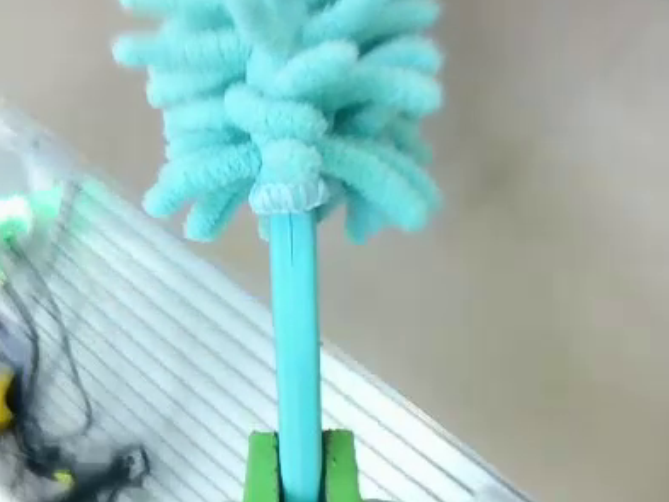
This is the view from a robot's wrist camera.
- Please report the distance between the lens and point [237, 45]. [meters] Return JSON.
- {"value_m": 0.111}
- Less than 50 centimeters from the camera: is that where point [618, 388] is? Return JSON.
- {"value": true}
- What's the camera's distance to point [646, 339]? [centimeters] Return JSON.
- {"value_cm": 36.5}
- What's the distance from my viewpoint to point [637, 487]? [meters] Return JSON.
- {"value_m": 0.377}
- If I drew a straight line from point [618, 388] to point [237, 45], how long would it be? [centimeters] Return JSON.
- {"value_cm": 36.2}
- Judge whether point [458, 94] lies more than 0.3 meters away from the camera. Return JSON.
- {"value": true}
